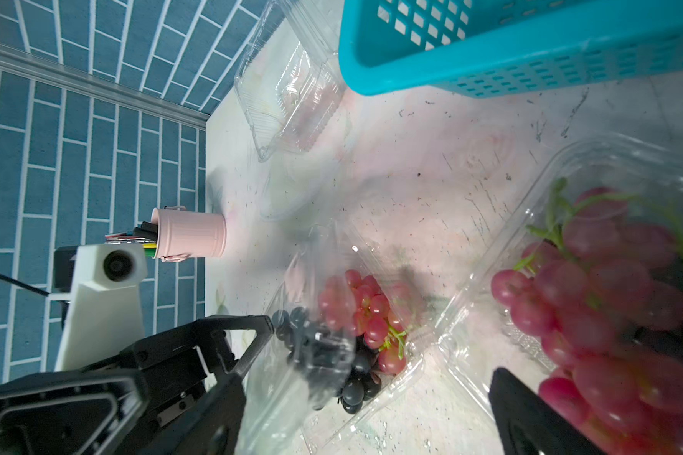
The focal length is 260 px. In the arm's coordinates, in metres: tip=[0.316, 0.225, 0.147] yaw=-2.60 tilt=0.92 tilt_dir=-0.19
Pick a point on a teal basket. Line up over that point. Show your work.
Teal basket: at (480, 46)
Where the gripper would land: (487, 319)
Offset right in the image ≈ 0.037 m, after correcting for the viewing angle (in raw pixels, the point is left of the landing spot)
Offset up in the image ≈ 0.119 m
Image right, in the arm's axes = (cos(yaw), sin(yaw)) = (cos(-2.60), sin(-2.60)) = (-0.857, -0.516)
Image up, in the arm's axes = (-sin(yaw), cos(yaw)) = (0.516, -0.857)
Move = offset right × image right + offset up × image up = 0.037 × (-0.857, -0.516) + 0.119 × (0.516, -0.857) = (0.030, -0.121) m
New position = tip + move = (0.316, 0.225) + (0.030, -0.121) = (0.346, 0.104) m
Length of the move = √(0.030² + (-0.121)²) = 0.125 m
Lined up before the move (within 0.02 m)? 0.125 ≥ 0.02, so no
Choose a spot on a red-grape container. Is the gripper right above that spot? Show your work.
Red-grape container: at (596, 284)
Where the gripper would land: (487, 319)
Offset right in the image ≈ 0.063 m
Offset up in the image ≈ 0.032 m
Image right, in the arm's axes = (cos(yaw), sin(yaw)) = (cos(-2.60), sin(-2.60)) = (-0.857, -0.516)
Image up, in the arm's axes = (-sin(yaw), cos(yaw)) = (0.516, -0.857)
Move = offset right × image right + offset up × image up = 0.063 × (-0.857, -0.516) + 0.032 × (0.516, -0.857) = (-0.037, -0.060) m
New position = tip + move = (0.316, 0.225) + (-0.037, -0.060) = (0.279, 0.165) m
Length of the move = √((-0.037)² + (-0.060)²) = 0.070 m
Lined up (within 0.02 m)? 0.070 ≥ 0.02, so no
